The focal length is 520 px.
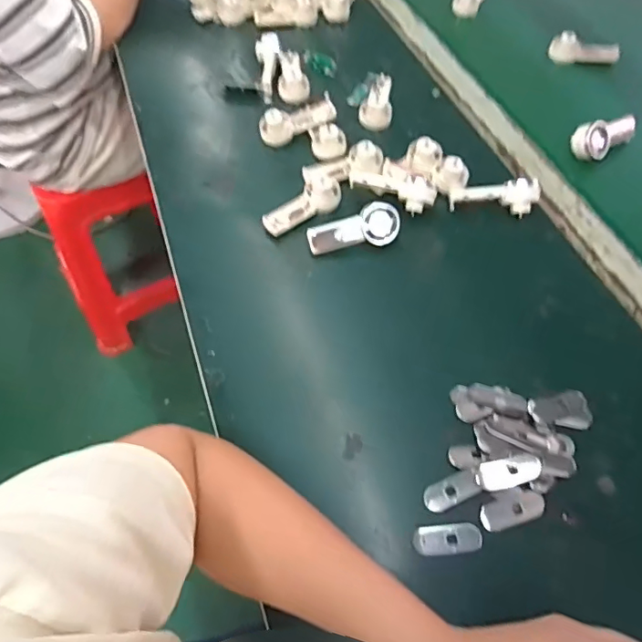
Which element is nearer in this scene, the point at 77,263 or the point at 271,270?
the point at 271,270

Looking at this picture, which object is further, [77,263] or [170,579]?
[77,263]

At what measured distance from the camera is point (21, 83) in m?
0.818

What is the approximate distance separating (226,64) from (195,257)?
364 mm

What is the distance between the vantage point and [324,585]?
316 mm

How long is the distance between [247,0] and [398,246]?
1.739ft

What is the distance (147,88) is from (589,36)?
63.5cm

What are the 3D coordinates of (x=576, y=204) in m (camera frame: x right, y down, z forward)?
(0.281, -0.128, 0.574)

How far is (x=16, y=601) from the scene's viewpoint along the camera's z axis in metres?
0.178

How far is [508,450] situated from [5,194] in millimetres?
1607

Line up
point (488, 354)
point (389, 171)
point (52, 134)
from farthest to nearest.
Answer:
point (52, 134) → point (389, 171) → point (488, 354)

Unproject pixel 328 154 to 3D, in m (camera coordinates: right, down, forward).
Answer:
(0.009, -0.197, 0.619)

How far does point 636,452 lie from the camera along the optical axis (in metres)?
0.433

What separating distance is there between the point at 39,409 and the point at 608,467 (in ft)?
4.151

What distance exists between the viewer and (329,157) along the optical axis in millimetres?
621

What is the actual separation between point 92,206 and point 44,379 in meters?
0.521

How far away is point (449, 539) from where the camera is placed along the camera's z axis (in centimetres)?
39.0

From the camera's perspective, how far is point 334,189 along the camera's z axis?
22.59 inches

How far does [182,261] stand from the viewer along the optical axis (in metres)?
0.537

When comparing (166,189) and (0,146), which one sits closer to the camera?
(166,189)

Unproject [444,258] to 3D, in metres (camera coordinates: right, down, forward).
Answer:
(0.129, -0.065, 0.544)

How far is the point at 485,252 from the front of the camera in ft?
1.805

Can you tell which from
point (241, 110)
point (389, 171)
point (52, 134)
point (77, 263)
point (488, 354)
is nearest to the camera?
point (488, 354)
